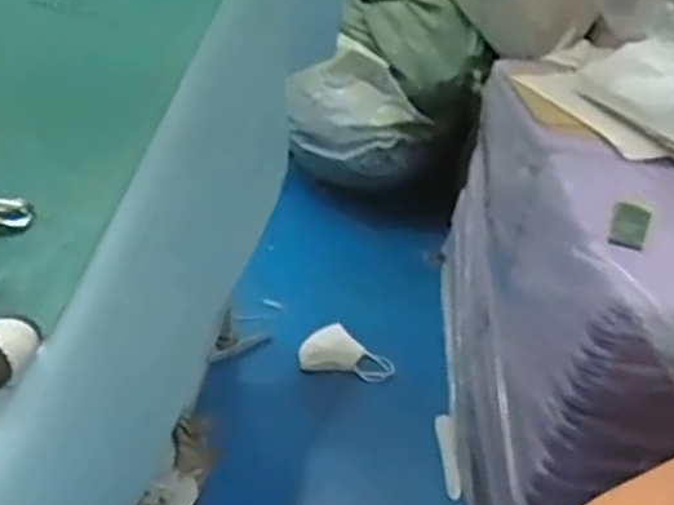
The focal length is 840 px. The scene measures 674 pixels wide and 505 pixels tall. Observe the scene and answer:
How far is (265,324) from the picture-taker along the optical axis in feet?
4.973

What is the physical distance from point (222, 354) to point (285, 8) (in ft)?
1.976

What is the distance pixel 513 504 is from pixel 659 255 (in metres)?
0.357

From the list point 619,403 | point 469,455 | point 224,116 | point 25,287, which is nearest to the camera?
point 25,287

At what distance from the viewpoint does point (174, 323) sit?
1127 mm

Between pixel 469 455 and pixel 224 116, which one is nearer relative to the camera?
pixel 224 116

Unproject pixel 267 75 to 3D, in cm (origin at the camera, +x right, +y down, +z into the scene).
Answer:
(-9.3, -23.4, 117.1)

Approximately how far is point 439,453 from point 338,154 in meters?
0.670

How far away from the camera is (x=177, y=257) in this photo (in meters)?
1.112

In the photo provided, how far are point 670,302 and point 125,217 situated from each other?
64.3cm

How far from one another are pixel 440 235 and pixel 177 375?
2.496 ft

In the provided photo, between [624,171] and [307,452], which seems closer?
[624,171]

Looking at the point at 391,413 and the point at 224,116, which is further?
the point at 391,413

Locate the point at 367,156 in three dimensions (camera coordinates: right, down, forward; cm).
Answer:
(6.1, -18.5, 171.3)

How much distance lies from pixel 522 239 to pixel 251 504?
0.550 metres

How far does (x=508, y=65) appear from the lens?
1.406 m

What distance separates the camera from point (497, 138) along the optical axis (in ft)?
4.278

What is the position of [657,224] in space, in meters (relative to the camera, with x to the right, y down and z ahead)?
(0.376, -0.030, 0.988)

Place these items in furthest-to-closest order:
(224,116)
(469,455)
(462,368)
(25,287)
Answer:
(462,368) → (469,455) → (224,116) → (25,287)

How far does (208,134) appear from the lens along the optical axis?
1.108 metres

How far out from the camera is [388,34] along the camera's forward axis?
5.278 feet

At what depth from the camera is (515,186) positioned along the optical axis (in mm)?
1199

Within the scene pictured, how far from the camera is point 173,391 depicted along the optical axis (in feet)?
3.723
